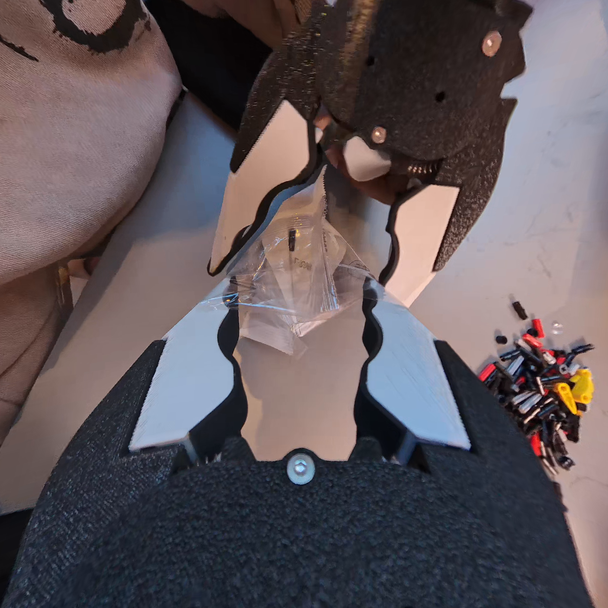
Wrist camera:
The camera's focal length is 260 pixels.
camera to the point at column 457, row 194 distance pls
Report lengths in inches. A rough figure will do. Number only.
5

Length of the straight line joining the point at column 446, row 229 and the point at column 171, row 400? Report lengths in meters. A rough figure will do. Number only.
0.13

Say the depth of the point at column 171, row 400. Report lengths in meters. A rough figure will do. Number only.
0.07

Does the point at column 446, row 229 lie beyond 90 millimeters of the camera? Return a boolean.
true

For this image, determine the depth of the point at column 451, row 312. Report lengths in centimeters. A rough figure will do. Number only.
21

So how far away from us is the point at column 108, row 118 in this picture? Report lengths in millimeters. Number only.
157

